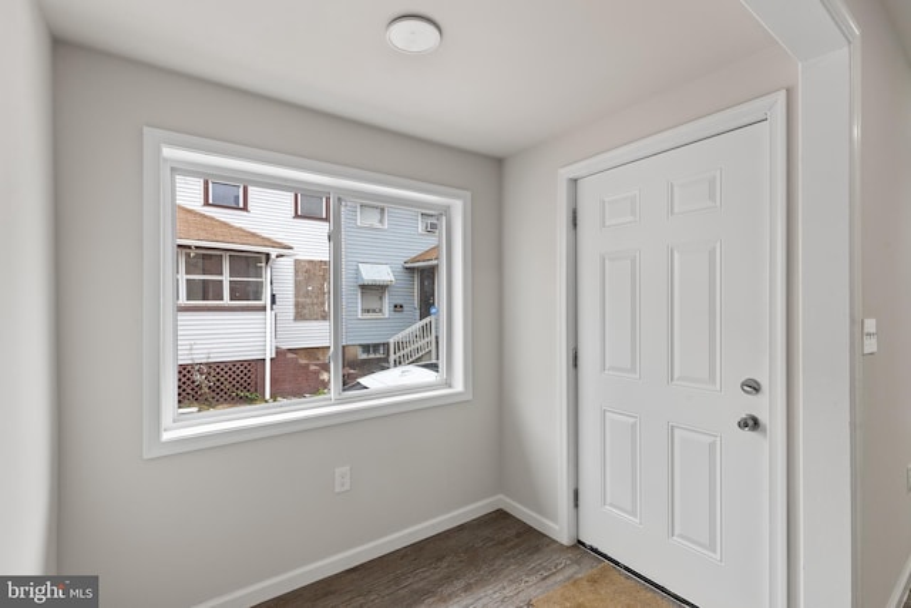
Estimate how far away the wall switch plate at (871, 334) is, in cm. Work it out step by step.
Edge pixels: (869, 317), (870, 354)
Real size ≈ 12.3 cm
Size in pixels = √((870 − 869)² + (354 − 317)²) = 37 px
Focal length ≈ 430 px
Distance from the camera = focal length × real size / size in pixels = 430 × 12.3 / 37 = 142.9 cm
